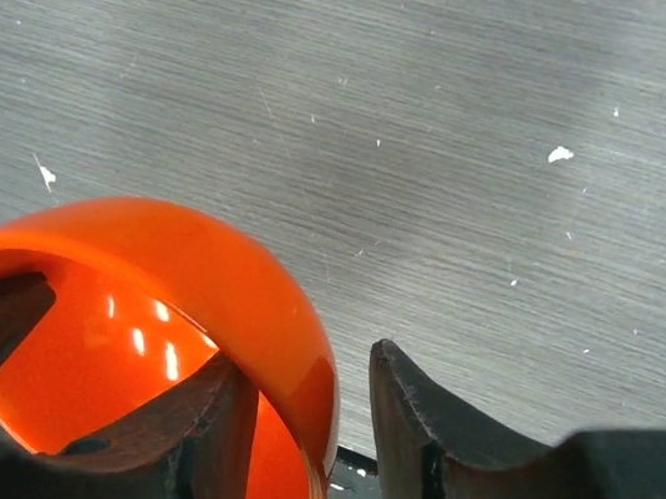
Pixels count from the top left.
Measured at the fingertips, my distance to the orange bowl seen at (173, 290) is 2.1 inches.
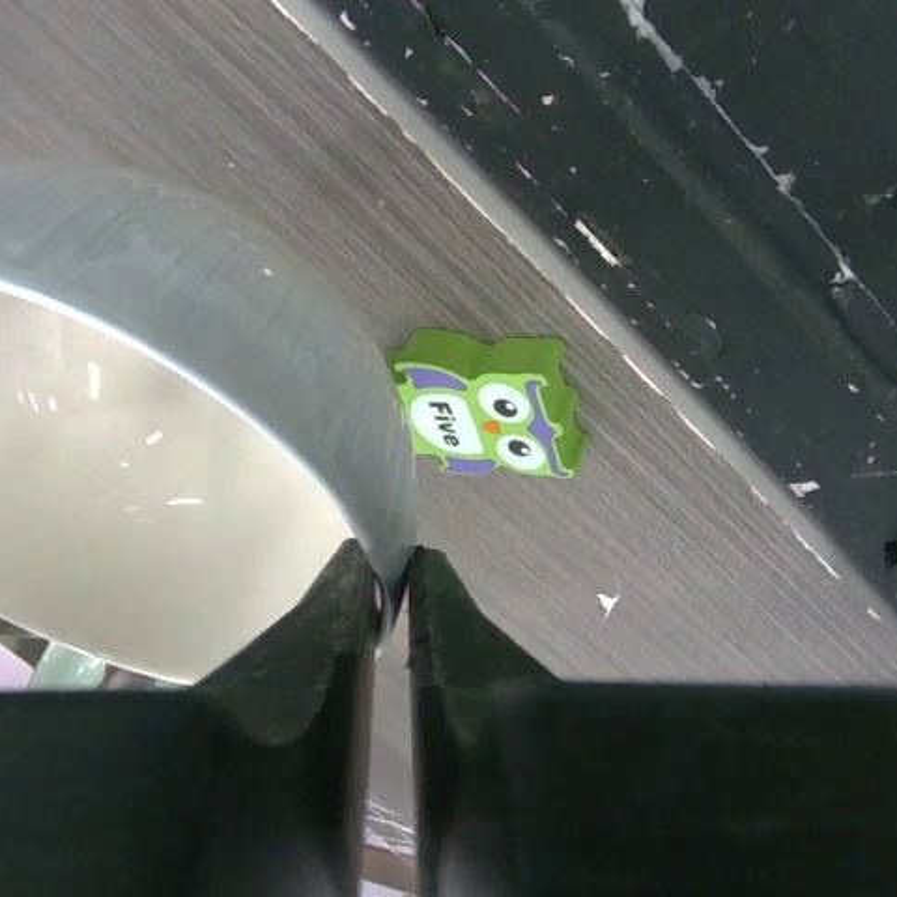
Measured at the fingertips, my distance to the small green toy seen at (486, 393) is 4.8 inches.
